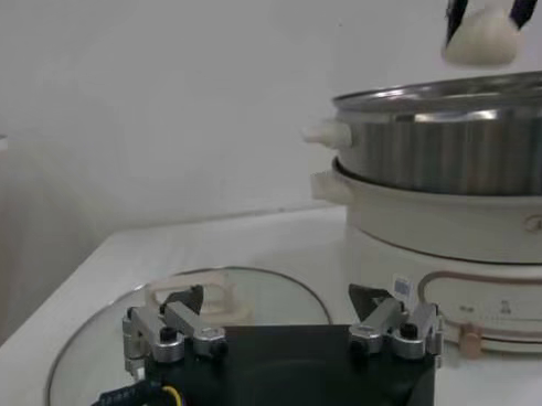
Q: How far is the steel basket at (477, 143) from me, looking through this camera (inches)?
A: approximately 10 inches
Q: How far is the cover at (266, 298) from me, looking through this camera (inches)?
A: approximately 17 inches
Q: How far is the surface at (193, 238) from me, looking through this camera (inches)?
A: approximately 25 inches
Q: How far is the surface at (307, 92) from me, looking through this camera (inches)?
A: approximately 26 inches
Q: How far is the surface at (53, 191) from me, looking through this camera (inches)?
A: approximately 27 inches
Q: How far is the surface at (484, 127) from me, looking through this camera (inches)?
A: approximately 10 inches
